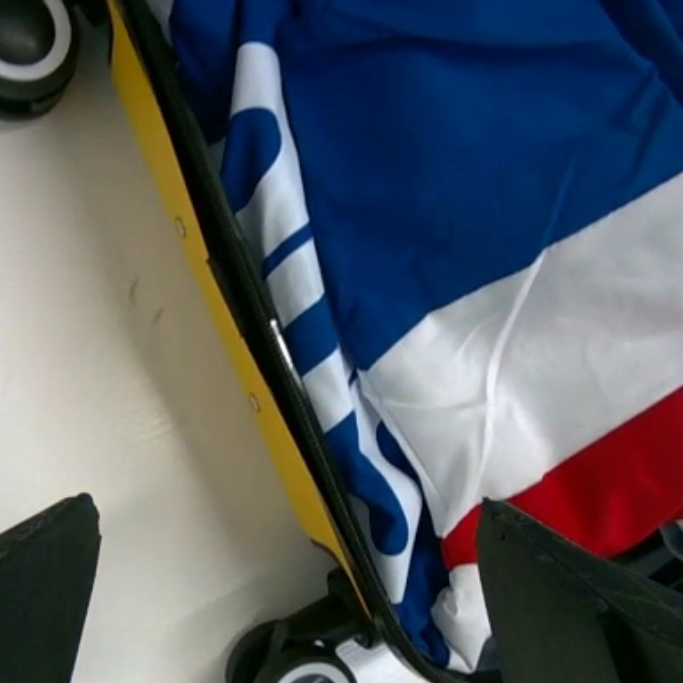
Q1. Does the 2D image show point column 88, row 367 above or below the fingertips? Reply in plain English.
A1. In the 2D image, point column 88, row 367 is above the fingertips.

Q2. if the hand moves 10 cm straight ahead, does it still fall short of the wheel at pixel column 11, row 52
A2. yes

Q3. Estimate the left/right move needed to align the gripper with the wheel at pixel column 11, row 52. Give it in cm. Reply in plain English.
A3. The left-right offset of the wheel at pixel column 11, row 52 with respect to the end effector is 12.1 cm left.

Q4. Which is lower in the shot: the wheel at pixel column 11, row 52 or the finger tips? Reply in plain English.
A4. The finger tips are lower in the shot.

